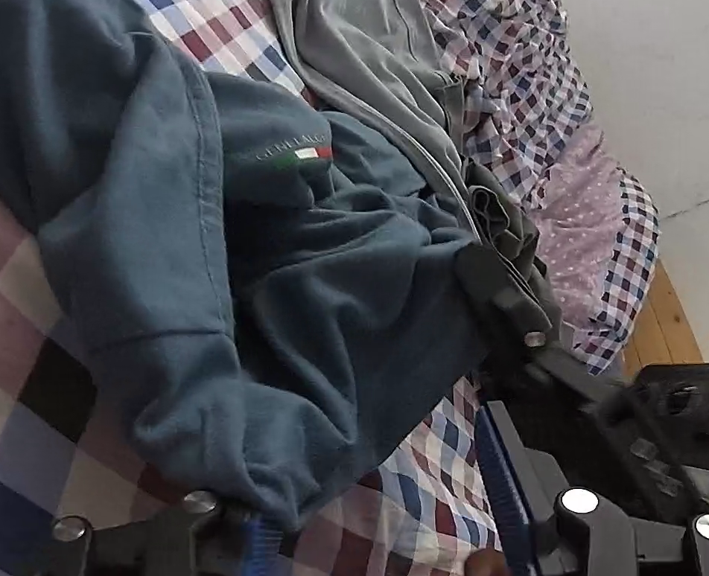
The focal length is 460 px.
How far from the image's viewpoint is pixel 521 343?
149 millimetres

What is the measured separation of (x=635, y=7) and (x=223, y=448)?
4.786 ft

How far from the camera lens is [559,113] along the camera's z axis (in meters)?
0.886

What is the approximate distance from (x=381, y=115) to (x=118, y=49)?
0.998 feet

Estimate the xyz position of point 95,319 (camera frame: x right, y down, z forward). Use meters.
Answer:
(-0.063, 0.007, 0.098)

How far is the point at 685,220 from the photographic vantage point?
54.52 inches

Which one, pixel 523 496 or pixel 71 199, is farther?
pixel 71 199

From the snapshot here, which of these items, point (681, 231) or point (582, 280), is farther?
point (681, 231)

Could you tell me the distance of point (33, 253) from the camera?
12.3 centimetres

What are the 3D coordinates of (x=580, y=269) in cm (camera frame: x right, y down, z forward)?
(45.1, -3.8, 83.9)

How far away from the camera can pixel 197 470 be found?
0.290ft

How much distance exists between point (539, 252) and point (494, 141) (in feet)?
0.882

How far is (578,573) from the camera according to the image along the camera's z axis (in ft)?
0.191

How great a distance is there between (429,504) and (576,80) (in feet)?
3.392

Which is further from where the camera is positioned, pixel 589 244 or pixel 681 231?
pixel 681 231

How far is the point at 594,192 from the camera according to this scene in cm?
89.3

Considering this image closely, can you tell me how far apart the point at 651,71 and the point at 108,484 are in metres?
1.555

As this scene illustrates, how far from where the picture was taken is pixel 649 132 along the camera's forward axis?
1.224 m

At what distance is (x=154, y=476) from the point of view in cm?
13.8

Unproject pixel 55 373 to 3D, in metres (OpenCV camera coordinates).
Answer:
(-0.094, 0.026, 0.120)

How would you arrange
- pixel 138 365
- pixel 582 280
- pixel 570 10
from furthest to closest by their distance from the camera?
1. pixel 570 10
2. pixel 582 280
3. pixel 138 365

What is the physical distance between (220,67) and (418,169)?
181 millimetres

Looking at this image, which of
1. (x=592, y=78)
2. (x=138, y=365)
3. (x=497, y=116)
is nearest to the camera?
(x=138, y=365)
